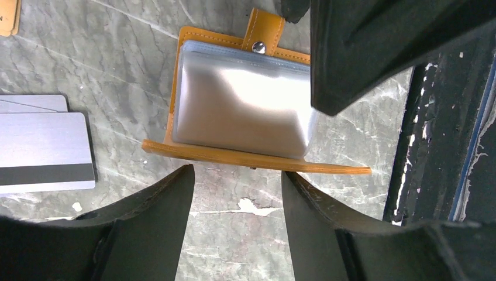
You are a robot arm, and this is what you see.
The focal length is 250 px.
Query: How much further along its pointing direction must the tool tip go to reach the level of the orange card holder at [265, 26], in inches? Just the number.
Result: 3.2
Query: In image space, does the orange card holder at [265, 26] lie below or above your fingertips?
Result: above
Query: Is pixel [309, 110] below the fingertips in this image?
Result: no
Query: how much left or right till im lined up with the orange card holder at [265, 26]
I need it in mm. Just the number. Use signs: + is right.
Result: 17
